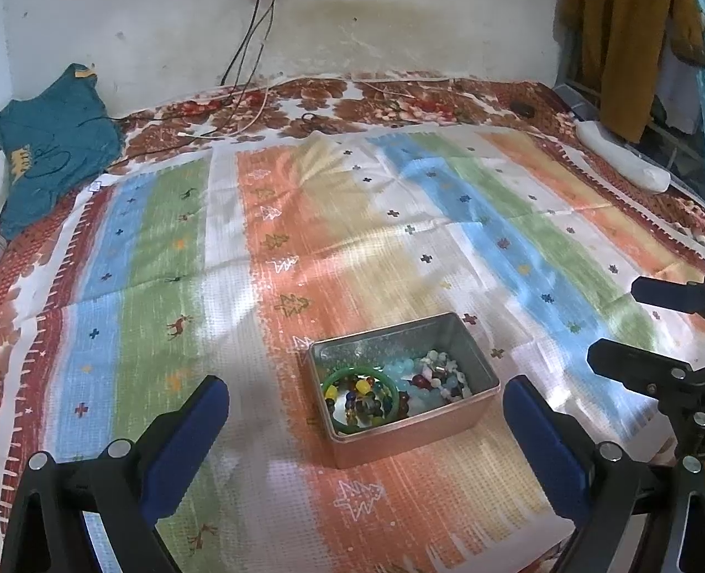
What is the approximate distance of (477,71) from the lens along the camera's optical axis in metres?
1.06

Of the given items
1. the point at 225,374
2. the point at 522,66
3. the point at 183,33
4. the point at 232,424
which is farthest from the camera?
the point at 522,66

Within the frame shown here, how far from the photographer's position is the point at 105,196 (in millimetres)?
578

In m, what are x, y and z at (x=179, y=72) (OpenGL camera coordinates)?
(-0.558, 0.678, -0.821)

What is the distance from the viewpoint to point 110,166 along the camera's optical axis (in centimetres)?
67.8

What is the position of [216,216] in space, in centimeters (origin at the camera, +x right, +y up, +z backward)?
(-22.4, 11.4, -51.8)

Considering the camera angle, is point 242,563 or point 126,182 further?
point 126,182

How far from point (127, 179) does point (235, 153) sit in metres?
0.27

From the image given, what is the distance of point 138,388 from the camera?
30.0cm

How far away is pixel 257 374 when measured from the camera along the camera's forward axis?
0.32 meters

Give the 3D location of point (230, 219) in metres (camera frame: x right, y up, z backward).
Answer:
(-0.197, 0.107, -0.513)

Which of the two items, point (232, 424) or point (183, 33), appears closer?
point (232, 424)

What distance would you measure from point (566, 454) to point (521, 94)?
1346 mm

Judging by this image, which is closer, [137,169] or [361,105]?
[137,169]

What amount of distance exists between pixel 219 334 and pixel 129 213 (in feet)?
1.23

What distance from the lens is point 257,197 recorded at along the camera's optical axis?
1.831 ft

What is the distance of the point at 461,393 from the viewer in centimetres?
29.9

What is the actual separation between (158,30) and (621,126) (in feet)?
5.07

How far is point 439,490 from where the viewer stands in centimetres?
23.9

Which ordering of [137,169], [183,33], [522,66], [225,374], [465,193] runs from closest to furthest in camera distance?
[225,374] → [465,193] → [137,169] → [183,33] → [522,66]

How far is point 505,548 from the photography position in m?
0.19

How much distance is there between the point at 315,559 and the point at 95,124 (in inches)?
43.23

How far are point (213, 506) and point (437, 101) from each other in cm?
113.0
